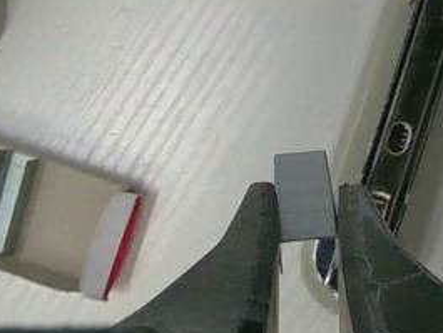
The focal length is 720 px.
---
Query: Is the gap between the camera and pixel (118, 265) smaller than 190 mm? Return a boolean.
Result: false
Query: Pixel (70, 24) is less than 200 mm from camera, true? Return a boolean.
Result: false
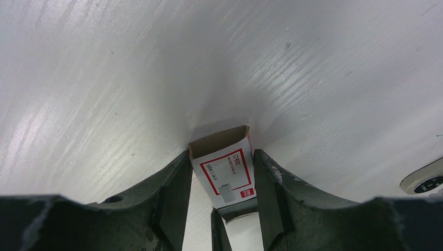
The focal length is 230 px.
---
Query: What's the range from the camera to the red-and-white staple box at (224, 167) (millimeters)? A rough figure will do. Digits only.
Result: 144
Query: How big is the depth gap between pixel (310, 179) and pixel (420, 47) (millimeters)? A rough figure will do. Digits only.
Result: 71
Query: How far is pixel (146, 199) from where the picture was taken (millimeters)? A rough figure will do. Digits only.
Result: 71
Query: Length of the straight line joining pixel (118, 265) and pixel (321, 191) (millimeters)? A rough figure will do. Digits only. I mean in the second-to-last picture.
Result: 116
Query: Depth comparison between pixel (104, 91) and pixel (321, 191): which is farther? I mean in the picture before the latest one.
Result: pixel (104, 91)
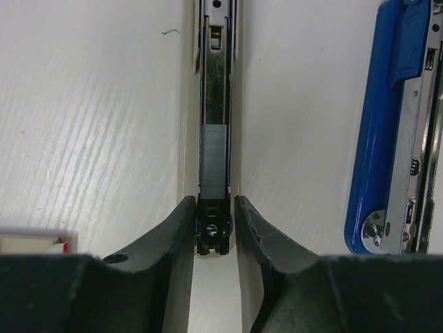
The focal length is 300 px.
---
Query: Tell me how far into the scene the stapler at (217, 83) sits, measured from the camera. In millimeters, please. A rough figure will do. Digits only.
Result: 139
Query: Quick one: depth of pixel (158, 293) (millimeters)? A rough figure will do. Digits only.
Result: 58
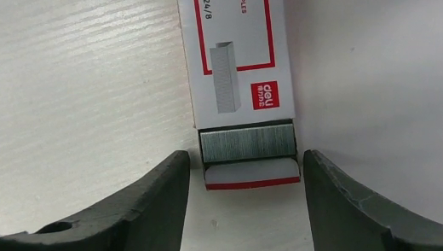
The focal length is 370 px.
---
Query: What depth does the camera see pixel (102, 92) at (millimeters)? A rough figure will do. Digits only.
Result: 155
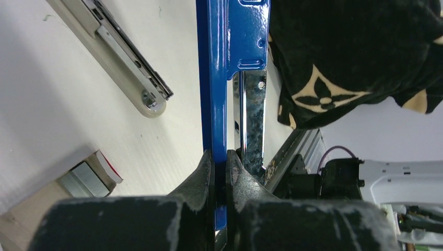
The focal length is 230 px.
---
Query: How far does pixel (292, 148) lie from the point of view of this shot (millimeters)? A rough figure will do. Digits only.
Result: 554
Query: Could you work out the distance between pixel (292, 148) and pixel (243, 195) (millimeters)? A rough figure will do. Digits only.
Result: 506
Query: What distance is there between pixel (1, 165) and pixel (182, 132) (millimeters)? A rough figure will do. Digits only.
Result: 173
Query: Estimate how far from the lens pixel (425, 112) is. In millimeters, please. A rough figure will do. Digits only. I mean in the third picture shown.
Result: 153
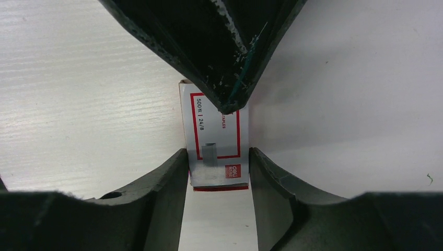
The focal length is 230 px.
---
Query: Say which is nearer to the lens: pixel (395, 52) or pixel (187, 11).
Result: pixel (187, 11)
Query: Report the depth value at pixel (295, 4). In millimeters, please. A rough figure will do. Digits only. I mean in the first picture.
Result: 240
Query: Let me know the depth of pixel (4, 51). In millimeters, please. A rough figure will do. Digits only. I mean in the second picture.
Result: 93
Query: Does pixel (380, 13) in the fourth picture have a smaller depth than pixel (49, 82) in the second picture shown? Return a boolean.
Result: false
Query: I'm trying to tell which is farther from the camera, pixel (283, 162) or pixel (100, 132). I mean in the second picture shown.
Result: pixel (283, 162)
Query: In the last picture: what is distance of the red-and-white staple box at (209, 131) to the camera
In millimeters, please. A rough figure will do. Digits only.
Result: 134
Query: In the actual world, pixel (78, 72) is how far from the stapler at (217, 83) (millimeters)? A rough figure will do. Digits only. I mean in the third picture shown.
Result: 79
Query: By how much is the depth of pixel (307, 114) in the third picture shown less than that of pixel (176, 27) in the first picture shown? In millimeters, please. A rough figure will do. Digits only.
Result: 75
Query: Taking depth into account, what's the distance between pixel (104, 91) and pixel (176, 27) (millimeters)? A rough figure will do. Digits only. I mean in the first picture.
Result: 33
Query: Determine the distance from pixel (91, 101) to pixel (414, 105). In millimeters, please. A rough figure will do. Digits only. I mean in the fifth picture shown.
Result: 621
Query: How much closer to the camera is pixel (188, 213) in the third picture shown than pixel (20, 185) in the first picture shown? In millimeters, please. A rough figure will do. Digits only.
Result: 146
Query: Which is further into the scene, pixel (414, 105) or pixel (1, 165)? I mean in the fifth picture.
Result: pixel (414, 105)
